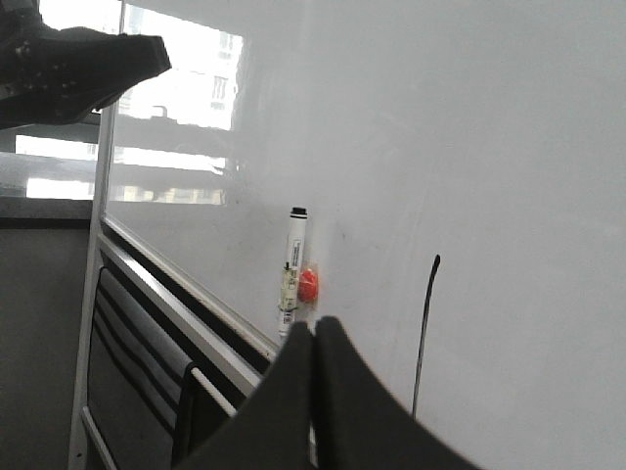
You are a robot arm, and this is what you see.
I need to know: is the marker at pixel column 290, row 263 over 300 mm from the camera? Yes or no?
yes
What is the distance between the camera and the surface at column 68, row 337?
985 mm
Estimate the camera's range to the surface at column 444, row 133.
323 mm
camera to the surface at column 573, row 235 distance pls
260 mm
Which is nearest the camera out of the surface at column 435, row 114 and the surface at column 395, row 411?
the surface at column 395, row 411
